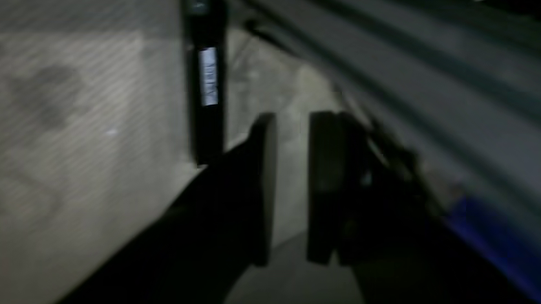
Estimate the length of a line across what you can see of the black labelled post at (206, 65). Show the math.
Real span ~ 6.1 cm
Opposite edges: (185, 67), (225, 65)
Span in the image = sqrt((225 - 185)**2 + (67 - 65)**2) = 40 px
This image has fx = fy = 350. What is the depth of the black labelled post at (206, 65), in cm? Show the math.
Distance from the camera = focal length * real span / span in the image = 350 * 6.1 / 40 = 53.4 cm
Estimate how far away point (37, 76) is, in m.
0.503
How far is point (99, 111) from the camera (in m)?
0.565
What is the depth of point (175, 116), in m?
0.625
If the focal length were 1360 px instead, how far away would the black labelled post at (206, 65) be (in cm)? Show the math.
Distance from the camera = focal length * real span / span in the image = 1360 * 6.1 / 40 = 207.4 cm
